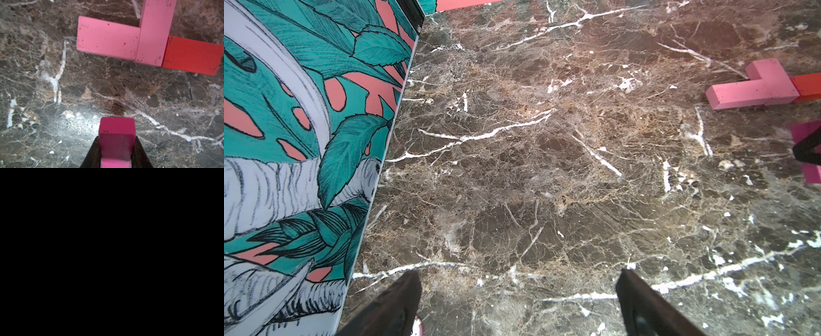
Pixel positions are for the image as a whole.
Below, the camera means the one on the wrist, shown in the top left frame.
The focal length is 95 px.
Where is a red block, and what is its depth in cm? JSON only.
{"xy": [191, 55], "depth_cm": 10.0}
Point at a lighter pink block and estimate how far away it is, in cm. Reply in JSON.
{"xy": [155, 31], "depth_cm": 9.6}
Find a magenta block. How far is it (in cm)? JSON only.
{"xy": [117, 136], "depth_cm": 7.6}
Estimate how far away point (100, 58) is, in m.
0.111
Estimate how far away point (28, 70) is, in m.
0.110
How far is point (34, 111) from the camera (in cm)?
12.0
